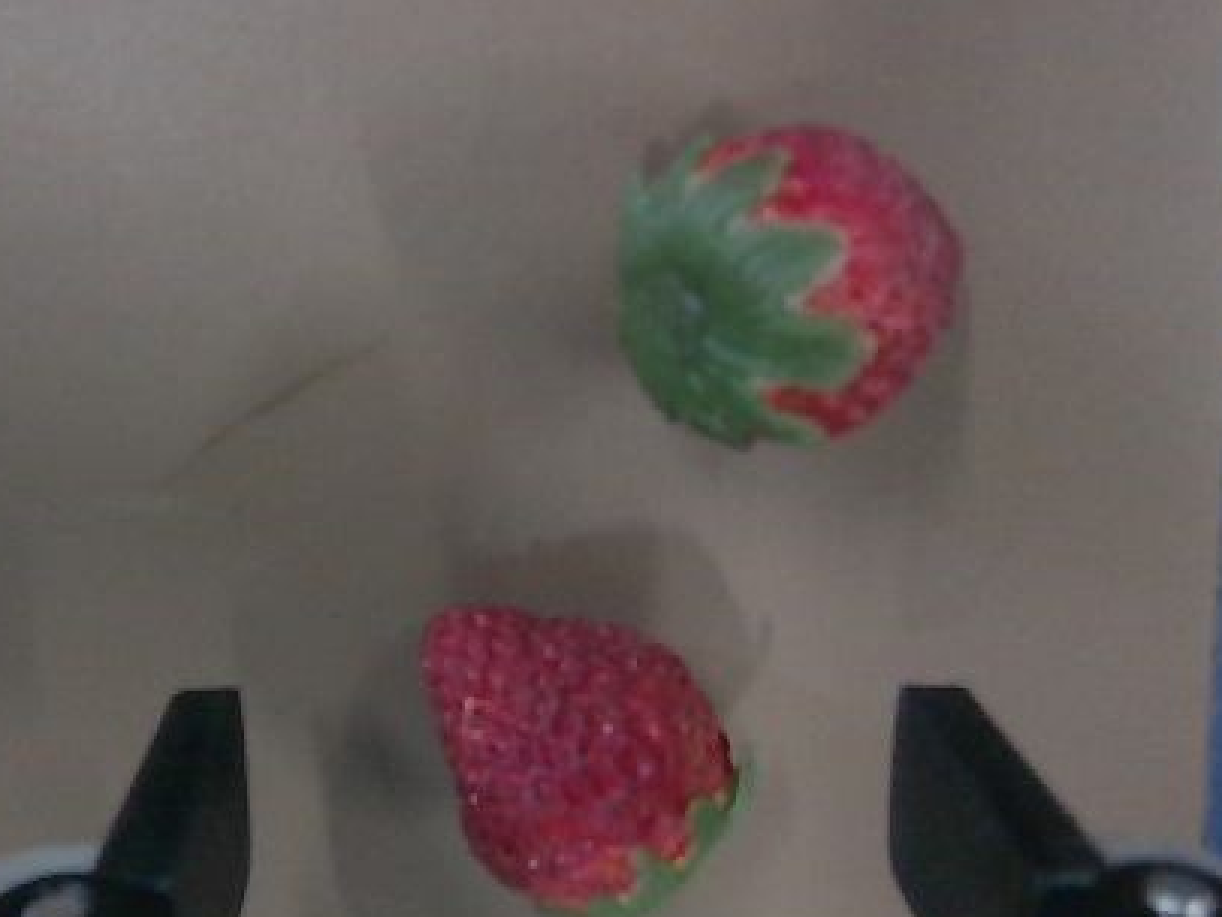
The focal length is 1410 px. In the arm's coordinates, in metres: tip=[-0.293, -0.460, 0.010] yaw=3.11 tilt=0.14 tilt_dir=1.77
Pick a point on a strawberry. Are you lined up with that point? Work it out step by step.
Strawberry: at (789, 266)
Spot straight below the gripper: (569, 761)
Offset right in the picture ≈ 0.017 m
Offset up in the picture ≈ 0.062 m
Picture right, in the arm's axes = (cos(yaw), sin(yaw)) = (cos(3.11), sin(3.11)) = (-1.000, 0.032)
Picture up, in the arm's axes = (-sin(yaw), cos(yaw)) = (-0.032, -1.000)
Move = offset right · picture right + offset up · picture up = 0.017 · (-1.000, 0.032) + 0.062 · (-0.032, -1.000) = (-0.019, -0.061) m
Goal = tip + move = (-0.293, -0.460) + (-0.019, -0.061) = (-0.312, -0.521) m
Length of the move = √((-0.019)² + (-0.061)²) = 0.064 m
Lined up (within 0.02 m)? 0.064 ≥ 0.02, so no
